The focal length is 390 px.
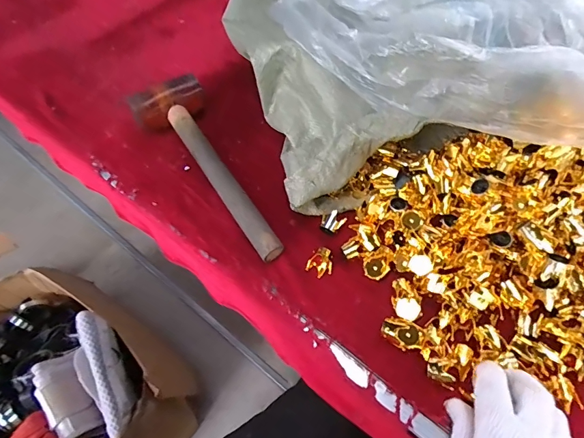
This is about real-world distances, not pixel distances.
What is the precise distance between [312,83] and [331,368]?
322mm

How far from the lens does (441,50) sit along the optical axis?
37.8 centimetres

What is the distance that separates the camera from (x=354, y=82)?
43.2 cm

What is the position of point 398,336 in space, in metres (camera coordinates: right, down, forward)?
(0.105, 0.116, 0.381)

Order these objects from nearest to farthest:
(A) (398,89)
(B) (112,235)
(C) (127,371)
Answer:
1. (A) (398,89)
2. (C) (127,371)
3. (B) (112,235)

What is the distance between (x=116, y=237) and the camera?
126.2 cm

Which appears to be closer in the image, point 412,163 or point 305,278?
point 305,278

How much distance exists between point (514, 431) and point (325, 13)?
48.4cm

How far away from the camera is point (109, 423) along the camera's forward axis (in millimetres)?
639

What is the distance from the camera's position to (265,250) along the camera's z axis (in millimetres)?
430

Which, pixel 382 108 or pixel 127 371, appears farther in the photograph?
pixel 127 371

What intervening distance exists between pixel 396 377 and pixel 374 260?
122 millimetres

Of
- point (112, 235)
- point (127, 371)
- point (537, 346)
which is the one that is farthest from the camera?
point (112, 235)

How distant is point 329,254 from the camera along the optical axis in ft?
1.44

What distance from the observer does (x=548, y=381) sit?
1.180 ft

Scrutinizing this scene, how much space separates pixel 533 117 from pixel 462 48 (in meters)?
0.12

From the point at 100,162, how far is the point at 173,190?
0.12 meters

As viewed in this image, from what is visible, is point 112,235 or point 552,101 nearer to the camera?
point 552,101

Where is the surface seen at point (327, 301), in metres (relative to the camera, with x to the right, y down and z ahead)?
(0.038, 0.088, 0.416)

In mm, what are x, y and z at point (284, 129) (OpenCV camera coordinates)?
(-9, -116, 504)

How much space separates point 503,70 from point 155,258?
116.7 cm

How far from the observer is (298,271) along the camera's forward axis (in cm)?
43.3

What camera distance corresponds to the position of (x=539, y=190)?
43.0cm
